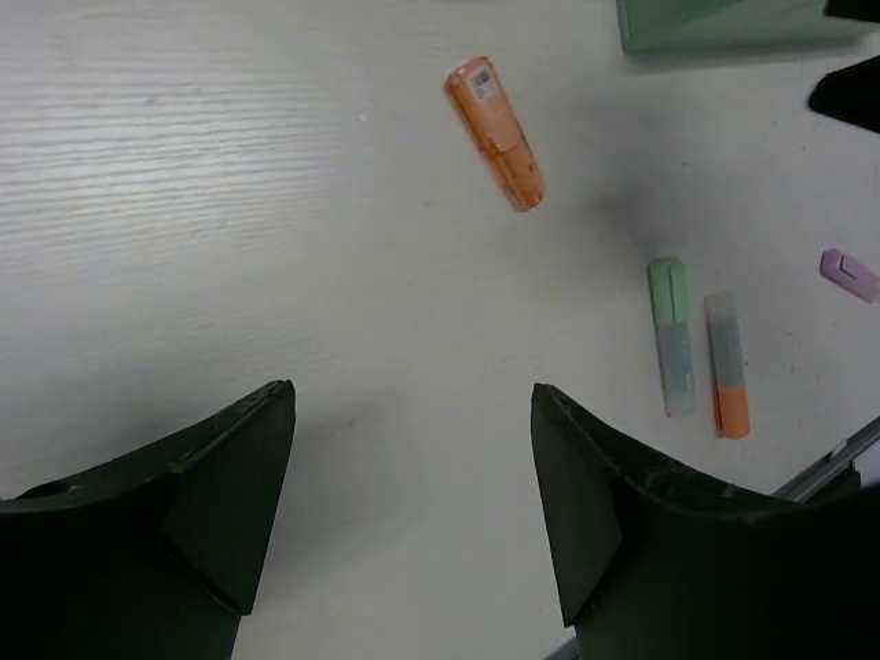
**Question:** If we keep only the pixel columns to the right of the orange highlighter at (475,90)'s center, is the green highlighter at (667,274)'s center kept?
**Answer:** yes

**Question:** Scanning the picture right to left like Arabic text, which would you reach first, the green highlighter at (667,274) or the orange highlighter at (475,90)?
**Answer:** the green highlighter

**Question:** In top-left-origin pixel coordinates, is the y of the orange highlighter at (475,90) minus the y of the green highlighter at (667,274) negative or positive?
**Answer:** negative

